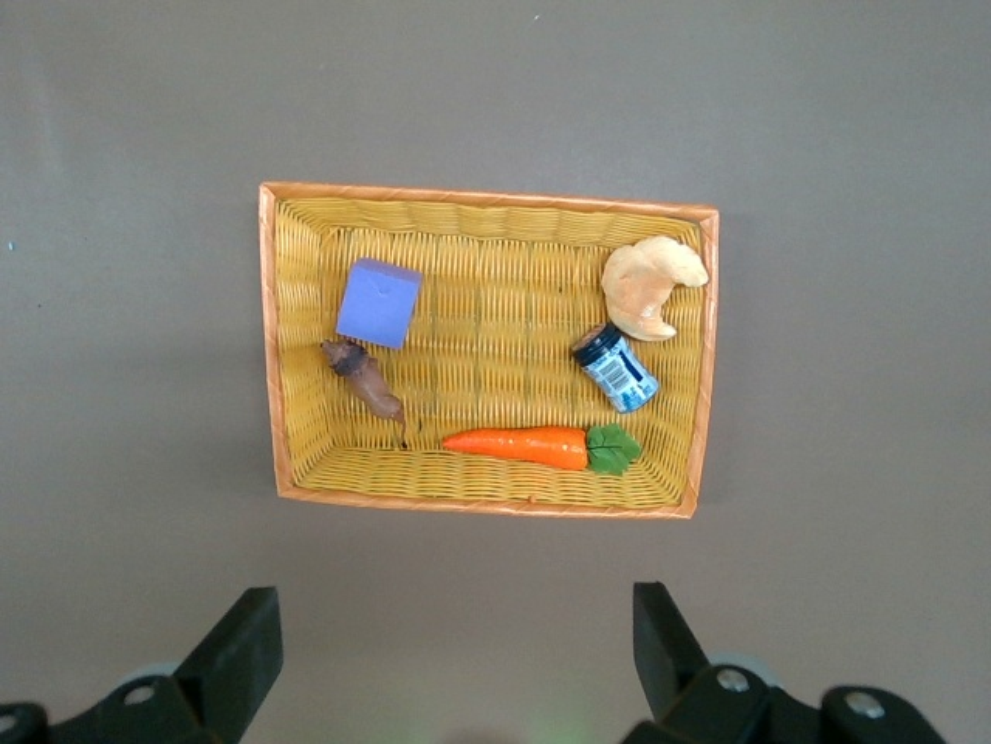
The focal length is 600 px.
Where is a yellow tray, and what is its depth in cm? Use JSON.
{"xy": [511, 264], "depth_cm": 57.5}
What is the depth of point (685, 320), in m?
0.55
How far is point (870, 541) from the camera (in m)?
0.63
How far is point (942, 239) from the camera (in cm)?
57.6
